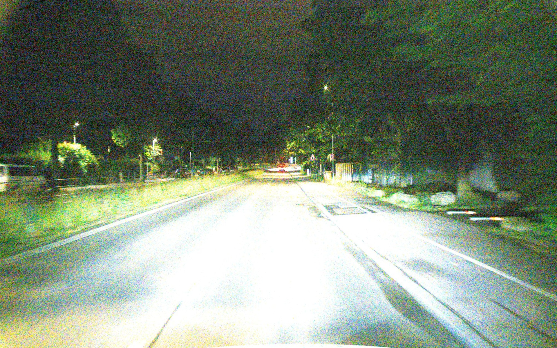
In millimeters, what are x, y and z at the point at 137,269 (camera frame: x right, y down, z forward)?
(-2220, 1424, 7138)

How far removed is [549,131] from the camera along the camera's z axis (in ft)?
24.9

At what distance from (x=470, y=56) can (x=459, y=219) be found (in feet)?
22.4

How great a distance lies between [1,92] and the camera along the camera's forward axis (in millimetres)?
35418

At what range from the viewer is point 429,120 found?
29428 mm

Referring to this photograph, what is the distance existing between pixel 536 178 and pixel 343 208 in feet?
30.7

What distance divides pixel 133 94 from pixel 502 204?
3968 centimetres

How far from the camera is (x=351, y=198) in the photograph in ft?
71.8

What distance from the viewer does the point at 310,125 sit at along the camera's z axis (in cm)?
5524

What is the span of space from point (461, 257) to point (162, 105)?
4583 centimetres

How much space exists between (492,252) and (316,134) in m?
43.5

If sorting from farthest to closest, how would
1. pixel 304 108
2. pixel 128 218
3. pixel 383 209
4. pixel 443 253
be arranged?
pixel 304 108 → pixel 383 209 → pixel 128 218 → pixel 443 253

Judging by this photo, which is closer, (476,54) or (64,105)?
(476,54)

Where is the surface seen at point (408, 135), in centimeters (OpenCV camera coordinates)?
(830, -225, 3098)

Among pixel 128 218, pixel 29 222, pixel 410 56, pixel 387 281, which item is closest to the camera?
pixel 387 281

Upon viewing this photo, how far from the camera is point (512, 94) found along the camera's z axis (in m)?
7.37

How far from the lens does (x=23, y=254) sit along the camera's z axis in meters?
7.85

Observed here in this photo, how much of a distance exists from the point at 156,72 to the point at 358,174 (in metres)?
25.9

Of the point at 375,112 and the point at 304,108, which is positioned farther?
the point at 304,108

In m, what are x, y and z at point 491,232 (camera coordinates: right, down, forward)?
(4.46, 1.24, 10.01)

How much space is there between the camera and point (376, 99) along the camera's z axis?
1040 inches

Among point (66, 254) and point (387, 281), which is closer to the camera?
point (387, 281)

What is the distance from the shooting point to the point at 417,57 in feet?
23.2
